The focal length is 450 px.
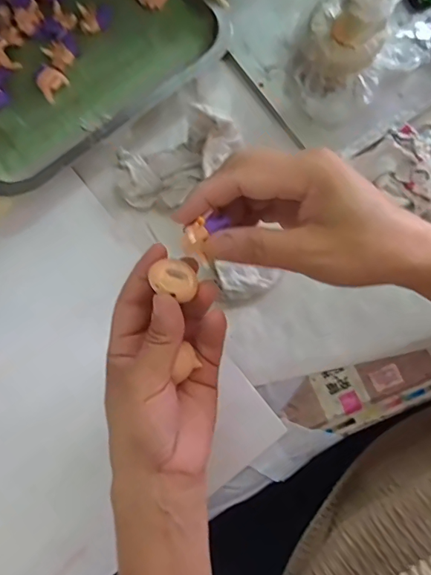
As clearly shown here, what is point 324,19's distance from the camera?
0.369 metres

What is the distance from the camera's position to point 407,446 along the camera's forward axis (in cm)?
41.0

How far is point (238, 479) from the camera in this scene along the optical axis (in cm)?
34.3

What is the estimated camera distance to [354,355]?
0.361 m

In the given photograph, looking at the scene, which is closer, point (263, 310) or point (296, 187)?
point (296, 187)

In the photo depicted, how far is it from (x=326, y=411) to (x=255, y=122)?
0.261 m

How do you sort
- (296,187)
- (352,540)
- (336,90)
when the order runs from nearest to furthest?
(296,187), (352,540), (336,90)

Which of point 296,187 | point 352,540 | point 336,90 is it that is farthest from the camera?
point 336,90

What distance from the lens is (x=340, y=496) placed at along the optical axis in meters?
0.390

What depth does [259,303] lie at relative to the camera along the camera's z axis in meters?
0.370

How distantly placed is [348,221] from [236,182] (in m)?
0.061

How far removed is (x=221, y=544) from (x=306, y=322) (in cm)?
26.0

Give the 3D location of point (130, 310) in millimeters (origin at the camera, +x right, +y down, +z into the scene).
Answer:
(-56, 16, 292)

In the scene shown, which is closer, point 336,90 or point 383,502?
point 383,502

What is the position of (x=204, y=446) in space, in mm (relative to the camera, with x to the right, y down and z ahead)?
(-7, 101, 282)

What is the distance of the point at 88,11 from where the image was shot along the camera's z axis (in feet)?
1.356

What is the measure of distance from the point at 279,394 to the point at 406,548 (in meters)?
0.138

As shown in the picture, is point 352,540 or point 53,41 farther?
point 53,41

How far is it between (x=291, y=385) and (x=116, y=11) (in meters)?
0.371

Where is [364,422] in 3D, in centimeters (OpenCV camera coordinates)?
(11.8, 10.7, 35.7)

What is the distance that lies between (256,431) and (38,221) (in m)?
0.255

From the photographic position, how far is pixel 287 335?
366 millimetres

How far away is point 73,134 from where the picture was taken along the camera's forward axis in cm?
39.2
